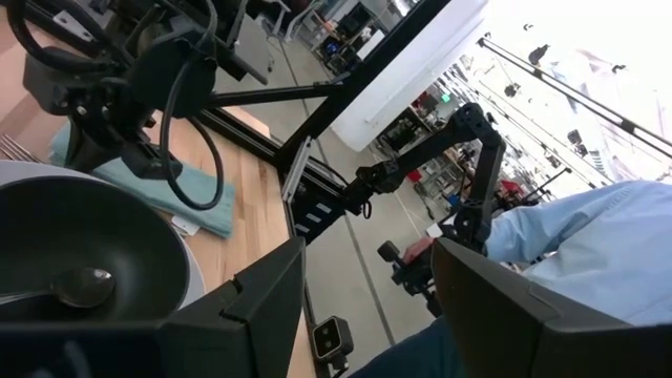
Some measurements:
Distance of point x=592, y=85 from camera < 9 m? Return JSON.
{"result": true}
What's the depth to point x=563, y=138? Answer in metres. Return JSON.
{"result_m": 3.90}
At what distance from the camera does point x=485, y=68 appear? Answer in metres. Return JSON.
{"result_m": 4.35}
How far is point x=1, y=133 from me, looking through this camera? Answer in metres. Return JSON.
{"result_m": 0.35}
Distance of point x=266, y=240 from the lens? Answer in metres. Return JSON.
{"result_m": 0.56}
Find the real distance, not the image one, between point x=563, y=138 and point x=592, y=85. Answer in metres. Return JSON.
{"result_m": 0.61}
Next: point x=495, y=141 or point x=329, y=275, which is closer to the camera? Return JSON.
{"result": "point x=495, y=141"}
